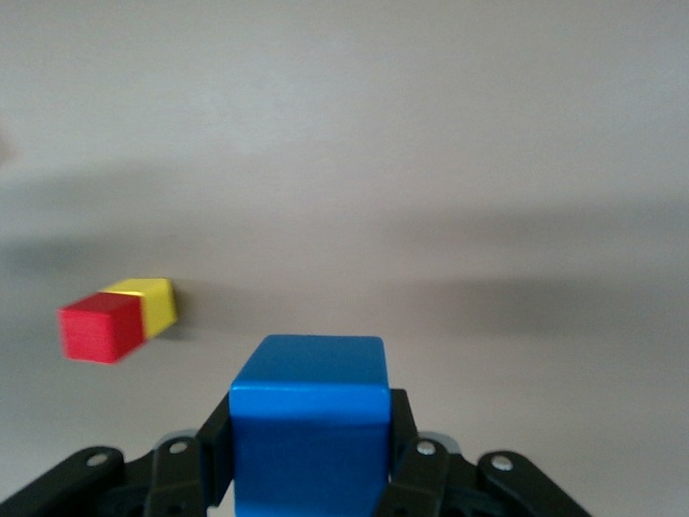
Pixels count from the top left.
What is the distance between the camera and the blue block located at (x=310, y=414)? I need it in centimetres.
12.7 centimetres
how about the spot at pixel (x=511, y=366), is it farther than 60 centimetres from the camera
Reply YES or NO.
NO
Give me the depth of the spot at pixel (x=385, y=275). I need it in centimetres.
40.5 centimetres
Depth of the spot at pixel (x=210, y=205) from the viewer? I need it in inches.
16.3 inches
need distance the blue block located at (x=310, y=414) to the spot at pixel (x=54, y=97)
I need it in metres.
0.447 metres
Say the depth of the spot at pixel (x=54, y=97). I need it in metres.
0.408 metres
